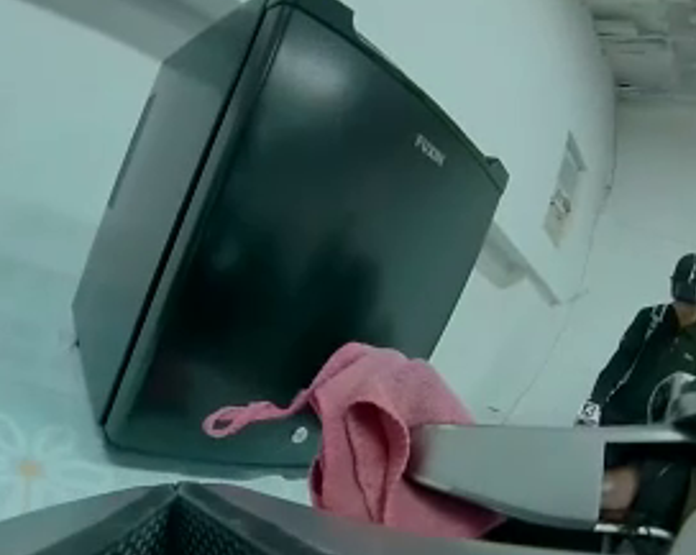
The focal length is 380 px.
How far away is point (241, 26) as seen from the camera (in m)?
0.32

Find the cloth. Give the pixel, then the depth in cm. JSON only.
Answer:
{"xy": [372, 430], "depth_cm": 15.8}

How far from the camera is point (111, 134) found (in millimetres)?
708

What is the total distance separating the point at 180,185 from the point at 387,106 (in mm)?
207

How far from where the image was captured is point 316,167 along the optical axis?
33.7cm

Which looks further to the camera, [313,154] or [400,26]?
[400,26]

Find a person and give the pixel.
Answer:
(671, 341)

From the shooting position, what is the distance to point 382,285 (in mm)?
439

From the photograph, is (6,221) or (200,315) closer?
(200,315)

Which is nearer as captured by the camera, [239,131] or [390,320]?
[239,131]

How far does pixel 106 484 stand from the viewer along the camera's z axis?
27.0cm

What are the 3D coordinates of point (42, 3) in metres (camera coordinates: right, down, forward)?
(-0.558, -0.598, 0.530)

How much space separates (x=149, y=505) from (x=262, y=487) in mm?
373

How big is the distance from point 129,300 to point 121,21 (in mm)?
725

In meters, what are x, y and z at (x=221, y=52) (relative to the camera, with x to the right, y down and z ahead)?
(-0.105, -0.220, 0.334)

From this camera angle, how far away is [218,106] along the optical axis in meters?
0.30

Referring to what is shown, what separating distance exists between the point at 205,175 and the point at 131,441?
250 millimetres

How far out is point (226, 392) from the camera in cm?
34.4

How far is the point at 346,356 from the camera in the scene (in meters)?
0.18
